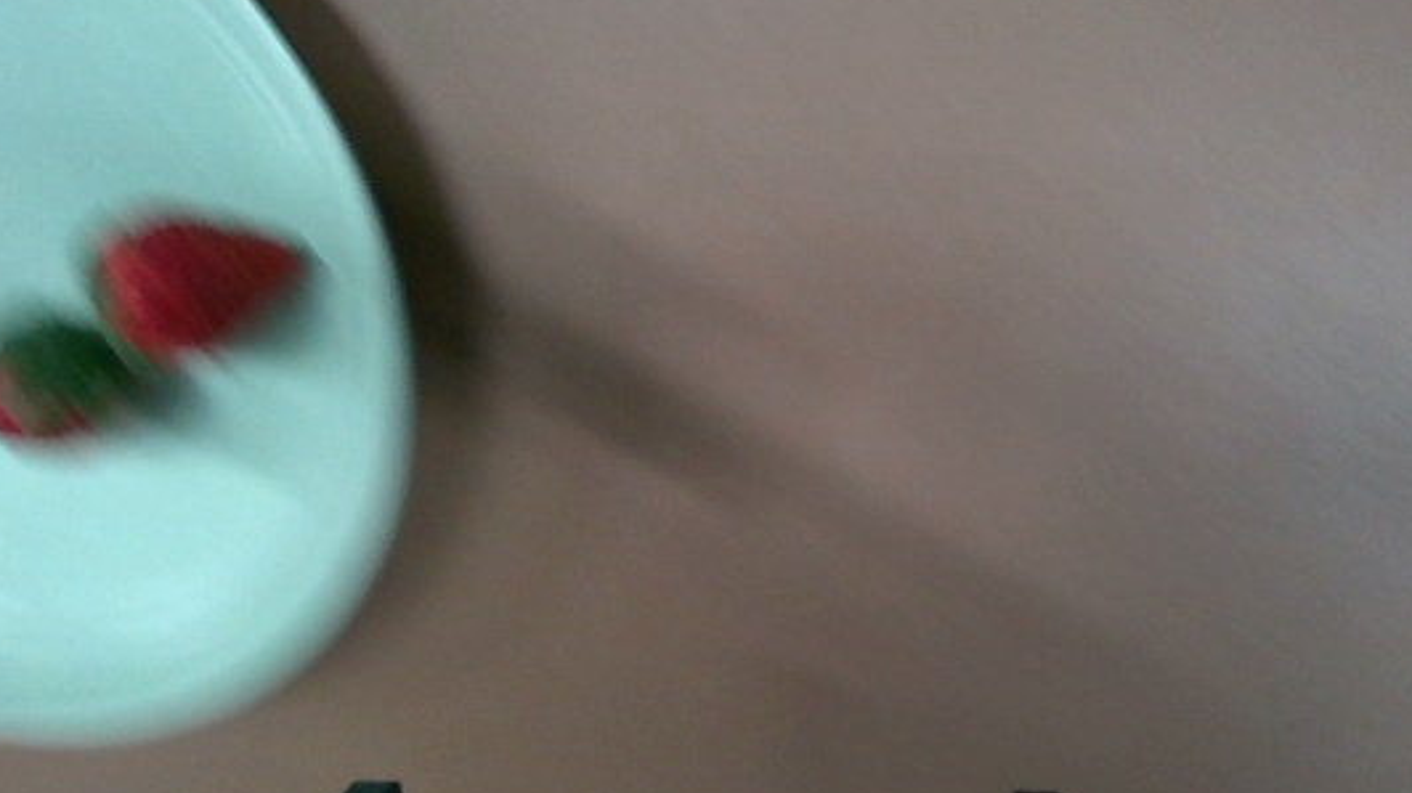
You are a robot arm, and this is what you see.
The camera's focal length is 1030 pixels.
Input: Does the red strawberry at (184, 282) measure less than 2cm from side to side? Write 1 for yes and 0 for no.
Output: 0
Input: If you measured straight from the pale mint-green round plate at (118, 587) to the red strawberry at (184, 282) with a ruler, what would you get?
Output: 9.5cm
